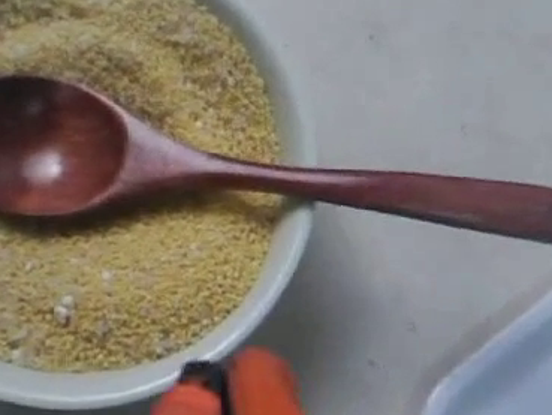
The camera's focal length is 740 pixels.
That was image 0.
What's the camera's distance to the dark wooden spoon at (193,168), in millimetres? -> About 197 mm from the camera.
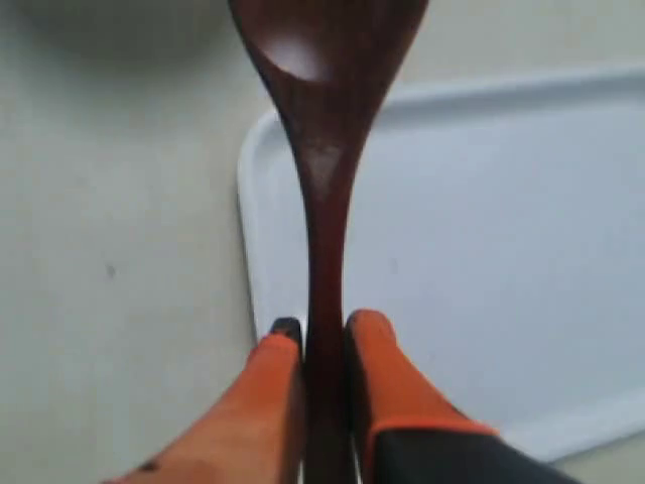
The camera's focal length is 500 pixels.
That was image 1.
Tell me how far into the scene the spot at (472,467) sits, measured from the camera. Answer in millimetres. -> Approximately 60 mm.
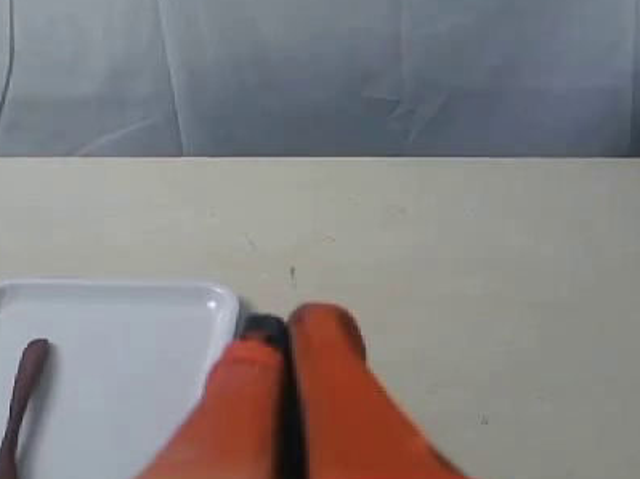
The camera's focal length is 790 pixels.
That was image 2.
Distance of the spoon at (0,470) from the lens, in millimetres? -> Estimated at 440 mm.
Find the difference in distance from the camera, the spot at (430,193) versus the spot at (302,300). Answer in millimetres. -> By about 110 mm.
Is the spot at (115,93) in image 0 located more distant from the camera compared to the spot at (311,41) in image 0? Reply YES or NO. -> NO.
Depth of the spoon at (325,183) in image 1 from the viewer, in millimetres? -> Its depth is about 100 mm.
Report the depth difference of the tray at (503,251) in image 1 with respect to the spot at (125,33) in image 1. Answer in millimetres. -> 48 mm, approximately.
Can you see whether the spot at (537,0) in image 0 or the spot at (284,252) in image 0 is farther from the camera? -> The spot at (537,0) in image 0 is the farther one.
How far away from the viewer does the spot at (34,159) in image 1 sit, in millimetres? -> The spot at (34,159) in image 1 sits about 214 mm away.
